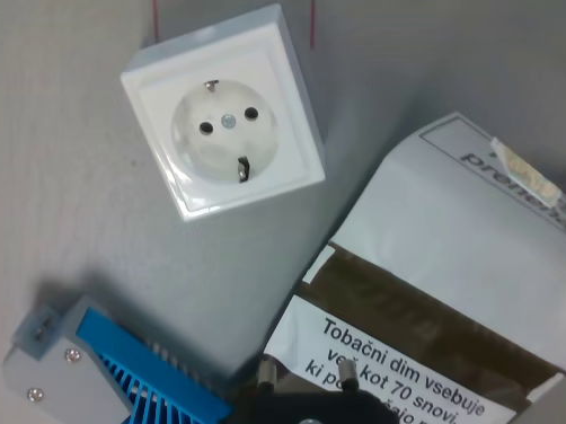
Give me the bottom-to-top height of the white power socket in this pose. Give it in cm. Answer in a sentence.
It's 5.2 cm tall.

